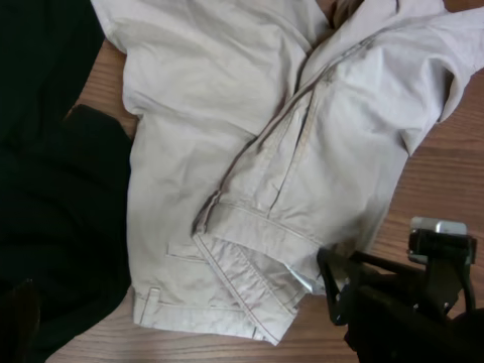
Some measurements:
Query: Which way — left or right — should the gripper slide to avoid the beige cloth at <297, 183>?
(A) right
(B) left
Result: B
Query: is the beige cloth at <297, 183> left or right of the black garment at <1, 179> in this picture?
(A) right
(B) left
Result: A
Query: If the camera-carrying gripper advances 10 centimeters, do the fingertips stop short of the point even with the beige cloth at <297, 183>?
(A) No
(B) Yes
Result: B
Query: Would advancing the gripper 40 centimeters along its pointing direction carry the fingertips beyond the point level with the black garment at <1, 179>?
(A) No
(B) Yes
Result: B
